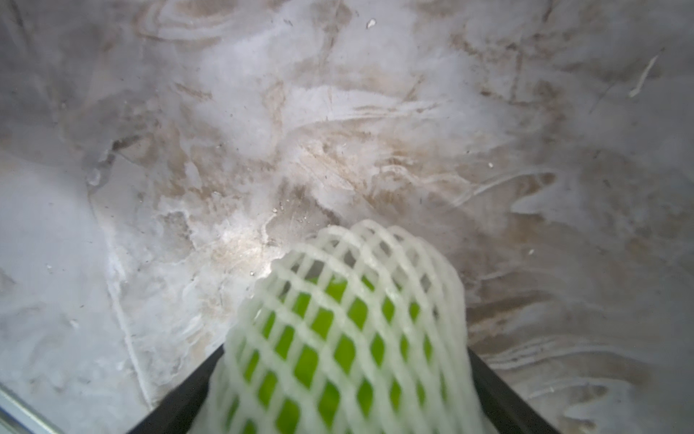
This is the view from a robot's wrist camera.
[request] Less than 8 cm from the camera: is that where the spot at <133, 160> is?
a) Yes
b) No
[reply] b
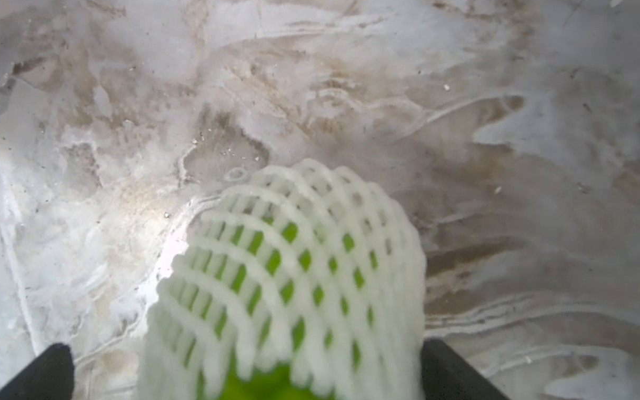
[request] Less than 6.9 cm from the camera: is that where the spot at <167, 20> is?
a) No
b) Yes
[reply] a
